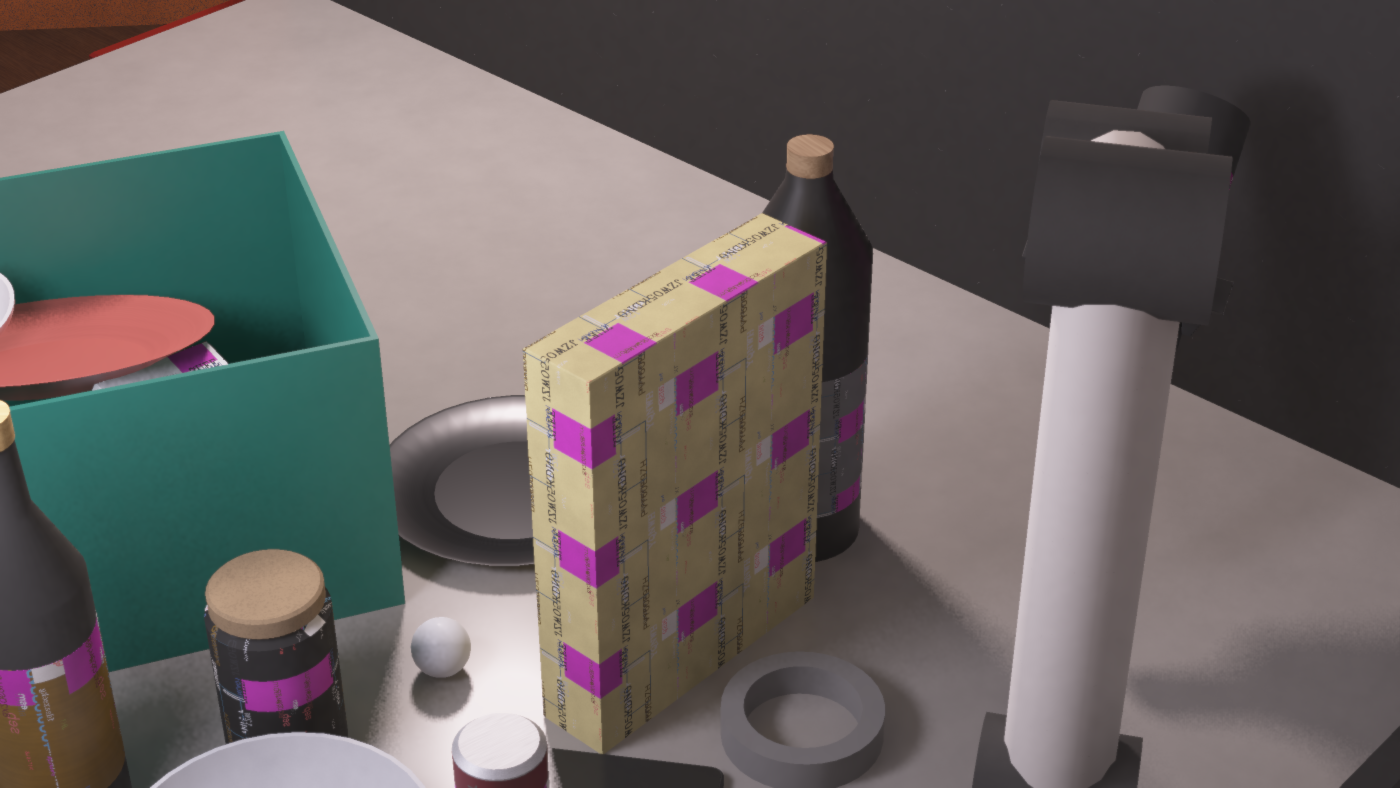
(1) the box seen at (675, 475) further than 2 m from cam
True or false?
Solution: false
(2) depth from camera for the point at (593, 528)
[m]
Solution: 1.30
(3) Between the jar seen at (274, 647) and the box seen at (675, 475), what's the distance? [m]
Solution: 0.26
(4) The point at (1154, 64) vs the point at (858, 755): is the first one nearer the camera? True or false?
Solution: false
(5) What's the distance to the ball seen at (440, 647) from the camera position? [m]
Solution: 1.44
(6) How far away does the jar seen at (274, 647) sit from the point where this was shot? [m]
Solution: 1.31
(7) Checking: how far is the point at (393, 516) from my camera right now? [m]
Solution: 1.48
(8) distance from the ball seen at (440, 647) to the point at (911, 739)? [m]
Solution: 0.31
